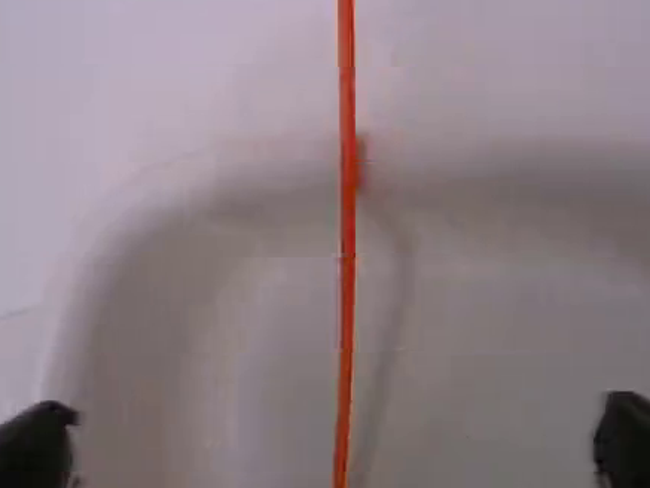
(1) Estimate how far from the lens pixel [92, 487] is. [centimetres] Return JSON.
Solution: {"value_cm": 13.9}
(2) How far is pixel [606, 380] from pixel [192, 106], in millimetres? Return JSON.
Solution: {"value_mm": 128}
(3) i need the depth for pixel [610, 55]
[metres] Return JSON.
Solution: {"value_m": 0.133}
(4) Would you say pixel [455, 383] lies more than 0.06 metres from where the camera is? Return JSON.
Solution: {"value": true}
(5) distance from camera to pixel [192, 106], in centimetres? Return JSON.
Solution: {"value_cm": 16.8}
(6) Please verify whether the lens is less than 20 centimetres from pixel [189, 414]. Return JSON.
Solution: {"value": true}
